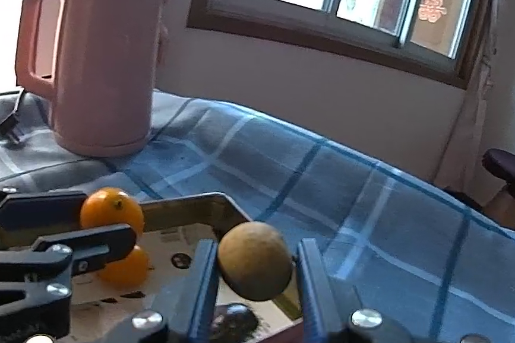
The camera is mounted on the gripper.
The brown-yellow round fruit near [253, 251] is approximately 2 centimeters in width.
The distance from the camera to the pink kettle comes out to 40 centimeters.
